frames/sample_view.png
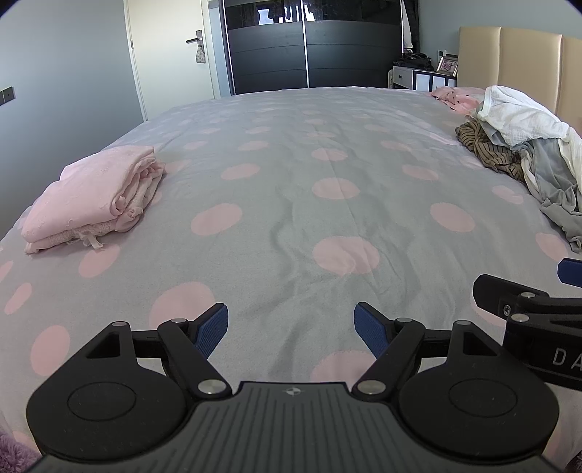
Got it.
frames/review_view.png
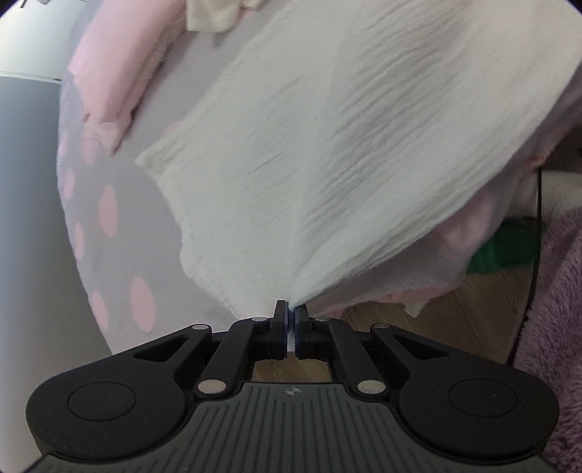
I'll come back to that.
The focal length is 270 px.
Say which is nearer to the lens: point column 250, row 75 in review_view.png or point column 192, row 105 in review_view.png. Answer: Point column 250, row 75 in review_view.png.
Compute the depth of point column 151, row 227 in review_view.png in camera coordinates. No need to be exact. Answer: 0.27 m.
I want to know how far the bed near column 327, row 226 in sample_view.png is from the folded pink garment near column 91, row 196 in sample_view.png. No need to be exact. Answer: 0.32 m.
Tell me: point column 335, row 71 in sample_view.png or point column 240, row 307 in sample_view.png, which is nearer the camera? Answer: Point column 240, row 307 in sample_view.png.
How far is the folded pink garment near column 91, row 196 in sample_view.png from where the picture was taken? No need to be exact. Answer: 0.29 m.
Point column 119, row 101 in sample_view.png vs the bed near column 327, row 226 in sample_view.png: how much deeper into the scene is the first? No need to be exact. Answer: 1.37 m.
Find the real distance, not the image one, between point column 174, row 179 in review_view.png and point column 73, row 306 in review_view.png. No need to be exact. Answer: 1.10 m.
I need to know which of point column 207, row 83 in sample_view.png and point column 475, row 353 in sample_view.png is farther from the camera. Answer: Point column 207, row 83 in sample_view.png.
